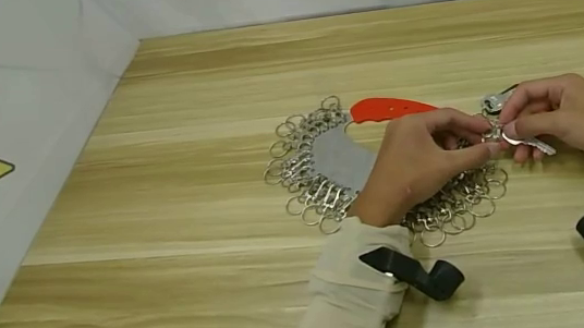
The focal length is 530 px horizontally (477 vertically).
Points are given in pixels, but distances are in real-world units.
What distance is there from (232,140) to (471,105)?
0.27 m

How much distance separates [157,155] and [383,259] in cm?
34.1

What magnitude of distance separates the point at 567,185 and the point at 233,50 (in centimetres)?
46.9

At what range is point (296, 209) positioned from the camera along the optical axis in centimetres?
55.8

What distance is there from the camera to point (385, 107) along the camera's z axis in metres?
0.58

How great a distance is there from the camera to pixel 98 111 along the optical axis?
2.443ft

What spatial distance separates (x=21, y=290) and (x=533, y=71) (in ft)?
1.87

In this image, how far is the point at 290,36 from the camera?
70.9cm

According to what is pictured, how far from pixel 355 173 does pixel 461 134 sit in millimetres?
117

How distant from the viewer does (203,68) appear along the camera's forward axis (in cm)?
73.7

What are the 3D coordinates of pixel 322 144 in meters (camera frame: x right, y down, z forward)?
(0.032, -0.022, 0.588)

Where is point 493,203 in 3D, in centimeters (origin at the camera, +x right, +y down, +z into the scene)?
(18.2, 4.4, 47.9)

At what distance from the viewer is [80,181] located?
69.0 cm

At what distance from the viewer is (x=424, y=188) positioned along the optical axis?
1.518ft

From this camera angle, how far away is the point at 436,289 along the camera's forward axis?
416mm

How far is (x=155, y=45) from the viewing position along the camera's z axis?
2.609 ft

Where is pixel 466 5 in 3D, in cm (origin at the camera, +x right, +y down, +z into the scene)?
(21.6, -22.2, 63.3)
